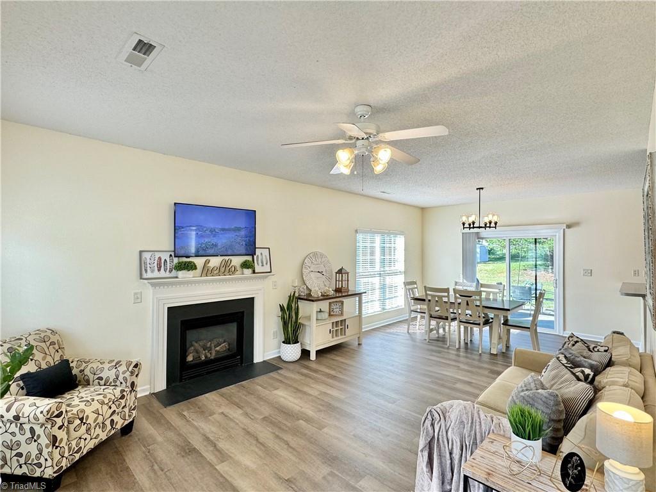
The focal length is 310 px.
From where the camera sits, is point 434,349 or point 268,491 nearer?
point 268,491

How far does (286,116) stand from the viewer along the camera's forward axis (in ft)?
8.16

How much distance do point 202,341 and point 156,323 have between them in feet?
2.19

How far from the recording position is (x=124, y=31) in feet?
5.03

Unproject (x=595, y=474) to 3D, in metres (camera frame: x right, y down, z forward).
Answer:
(1.20, 1.02, 1.39)

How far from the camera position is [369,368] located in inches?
166

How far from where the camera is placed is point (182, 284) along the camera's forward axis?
3602 millimetres

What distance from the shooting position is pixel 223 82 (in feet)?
6.59

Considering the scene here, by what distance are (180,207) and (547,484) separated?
150 inches

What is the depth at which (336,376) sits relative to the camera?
392 cm

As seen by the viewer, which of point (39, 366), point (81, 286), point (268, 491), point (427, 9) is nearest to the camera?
point (427, 9)

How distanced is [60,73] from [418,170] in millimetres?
3550

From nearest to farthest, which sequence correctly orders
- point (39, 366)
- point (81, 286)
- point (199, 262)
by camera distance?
point (39, 366) → point (81, 286) → point (199, 262)

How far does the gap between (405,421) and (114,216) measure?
3505 mm

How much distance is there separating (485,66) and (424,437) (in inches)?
86.3

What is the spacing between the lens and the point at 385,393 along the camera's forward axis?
3451 mm

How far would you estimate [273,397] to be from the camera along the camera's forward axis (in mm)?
3328

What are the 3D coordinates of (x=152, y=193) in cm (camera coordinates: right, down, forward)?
(-196, -59, 346)

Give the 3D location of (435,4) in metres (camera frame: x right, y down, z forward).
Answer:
(0.47, -1.05, 1.34)

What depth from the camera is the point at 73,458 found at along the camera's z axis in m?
2.09

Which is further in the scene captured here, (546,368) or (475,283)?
(475,283)

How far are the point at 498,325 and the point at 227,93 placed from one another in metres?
4.92
